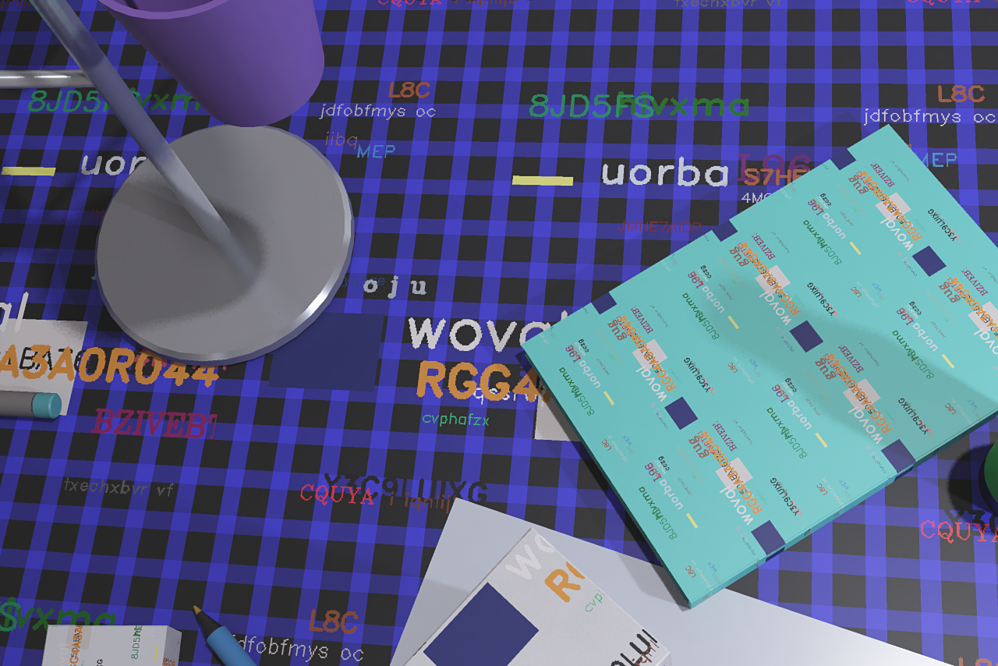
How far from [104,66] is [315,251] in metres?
0.182

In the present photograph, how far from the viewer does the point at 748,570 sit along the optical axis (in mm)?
644

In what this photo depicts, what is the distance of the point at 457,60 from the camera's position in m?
0.793

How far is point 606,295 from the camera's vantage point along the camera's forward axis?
70.1cm

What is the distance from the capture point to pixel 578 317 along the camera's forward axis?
69.8 centimetres

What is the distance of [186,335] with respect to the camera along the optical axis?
72.9 centimetres

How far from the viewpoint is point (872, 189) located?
704 mm

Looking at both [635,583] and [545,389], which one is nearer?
[635,583]

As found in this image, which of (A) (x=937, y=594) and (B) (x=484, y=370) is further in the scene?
(B) (x=484, y=370)

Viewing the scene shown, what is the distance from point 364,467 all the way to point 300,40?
0.271m

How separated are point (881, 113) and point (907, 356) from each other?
15.6 centimetres

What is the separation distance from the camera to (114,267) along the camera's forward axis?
0.753 meters

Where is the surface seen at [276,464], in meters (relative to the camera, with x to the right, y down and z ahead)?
(-0.122, 0.072, 0.707)

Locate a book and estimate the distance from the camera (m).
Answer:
(784, 363), 0.672 m

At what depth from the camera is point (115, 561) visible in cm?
69.8

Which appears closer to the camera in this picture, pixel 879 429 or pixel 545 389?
pixel 879 429

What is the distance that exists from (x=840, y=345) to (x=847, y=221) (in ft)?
0.238

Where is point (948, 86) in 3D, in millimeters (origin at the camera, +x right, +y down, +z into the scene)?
(257, -141, 740)
